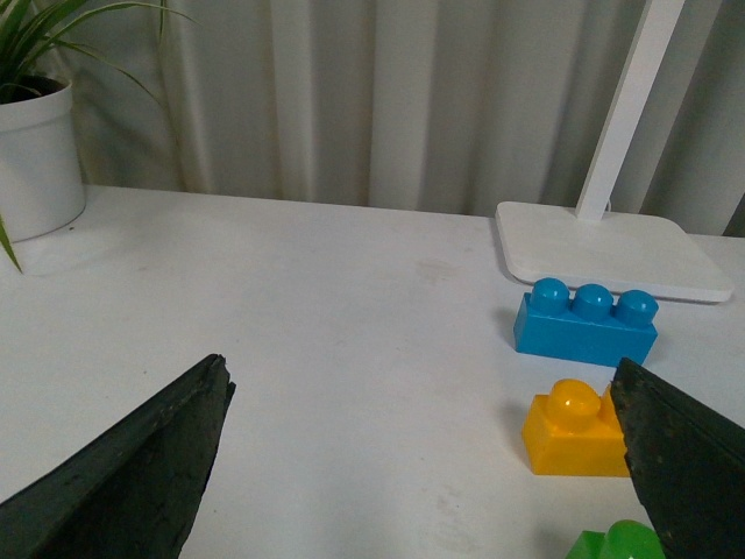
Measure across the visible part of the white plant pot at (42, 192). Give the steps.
True size ≈ 13.9 cm
Edge pixels: (28, 101), (46, 232)
Apparent size = sqrt((46 - 28)^2 + (232 - 101)^2) = 132 px
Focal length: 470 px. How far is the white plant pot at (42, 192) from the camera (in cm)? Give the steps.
Distance from the camera = focal length * true size / apparent size = 470 * 13.9 / 132 = 49.5 cm
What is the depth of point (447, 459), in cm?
29.5
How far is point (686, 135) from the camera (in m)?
0.62
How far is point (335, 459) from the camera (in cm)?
29.2
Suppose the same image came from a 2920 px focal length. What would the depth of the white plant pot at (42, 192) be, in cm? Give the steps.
Distance from the camera = focal length * true size / apparent size = 2920 * 13.9 / 132 = 307.5 cm
